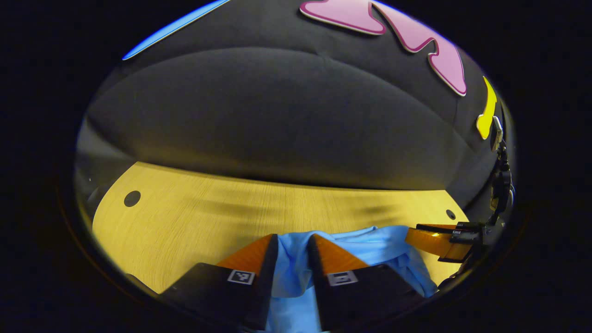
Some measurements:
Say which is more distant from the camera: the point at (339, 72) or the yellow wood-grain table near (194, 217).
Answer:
the yellow wood-grain table near (194, 217)
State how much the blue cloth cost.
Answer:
Can't tell from the photo.
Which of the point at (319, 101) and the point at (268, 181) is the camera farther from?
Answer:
the point at (268, 181)
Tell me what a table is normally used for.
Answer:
A table is normally used for holding things at a convenient height for working or eating.
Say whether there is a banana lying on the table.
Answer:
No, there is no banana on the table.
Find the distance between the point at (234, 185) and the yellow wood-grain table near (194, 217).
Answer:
approx. 97 mm
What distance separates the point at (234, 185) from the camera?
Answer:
approx. 246 mm
